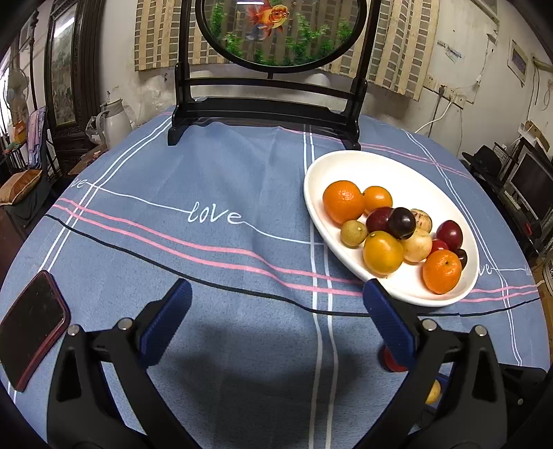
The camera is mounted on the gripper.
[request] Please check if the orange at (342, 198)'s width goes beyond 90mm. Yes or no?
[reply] no
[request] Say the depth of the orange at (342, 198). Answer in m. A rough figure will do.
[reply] 0.20m
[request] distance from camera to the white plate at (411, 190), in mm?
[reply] 284mm
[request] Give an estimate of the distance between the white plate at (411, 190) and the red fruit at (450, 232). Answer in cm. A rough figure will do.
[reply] 11cm
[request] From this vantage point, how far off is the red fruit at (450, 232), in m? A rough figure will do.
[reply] 0.19m
